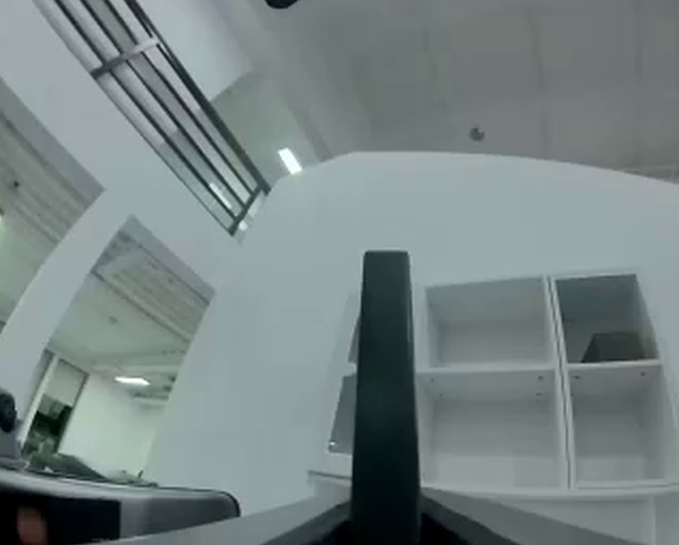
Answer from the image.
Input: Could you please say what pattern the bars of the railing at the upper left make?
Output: Parallel dark lines
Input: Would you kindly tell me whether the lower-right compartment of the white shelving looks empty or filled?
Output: It looks empty.
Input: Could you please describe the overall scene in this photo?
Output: This is a tilted, wide-angle view looking up inside a bright building with white walls and a high ceiling. A dark vertical bar stands in the foreground in front of white cubby shelves, and a dark metal railing runs along an upper level at the top left. Openings on the left show another lit room.
Input: Next, the distance between the dark bar at (x=385, y=400) and pixel (x=637, y=191). I need it in feet.
Output: 6.3 feet
Input: Which one is more distant from the lens: pixel (x=637, y=191) or the dark bar at (x=385, y=400)?
Output: Pixel (x=637, y=191)
